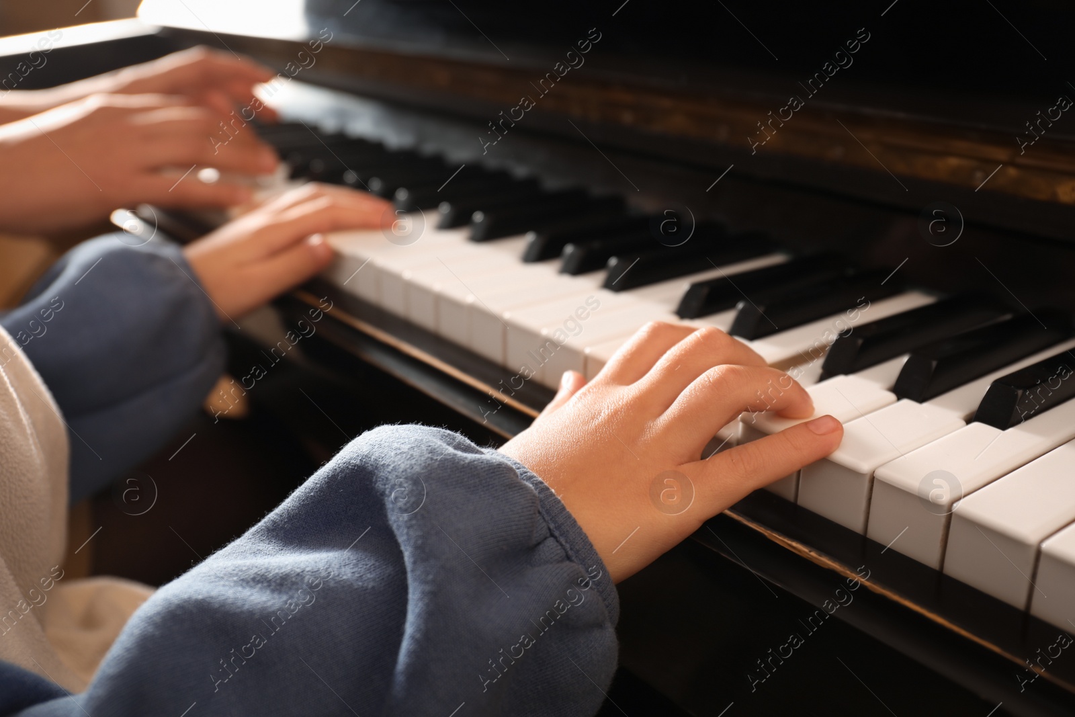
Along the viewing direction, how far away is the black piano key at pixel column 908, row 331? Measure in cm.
Looks like 51.1 cm.
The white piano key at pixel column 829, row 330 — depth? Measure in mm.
The camera is 531 mm from the white piano key at pixel column 829, row 330.
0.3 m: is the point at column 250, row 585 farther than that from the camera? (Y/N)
Y
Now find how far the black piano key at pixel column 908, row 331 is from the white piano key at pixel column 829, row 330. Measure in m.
It comes to 0.034 m.
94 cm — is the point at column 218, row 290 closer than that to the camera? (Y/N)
Y
